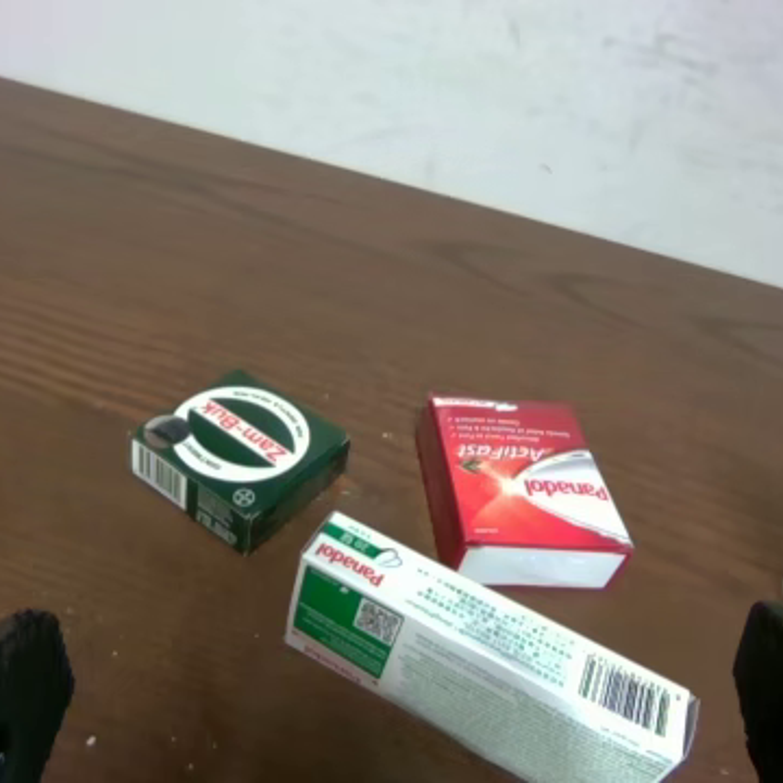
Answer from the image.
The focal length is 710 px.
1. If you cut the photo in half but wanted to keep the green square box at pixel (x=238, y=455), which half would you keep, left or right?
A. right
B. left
B
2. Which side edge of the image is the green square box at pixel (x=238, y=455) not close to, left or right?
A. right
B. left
A
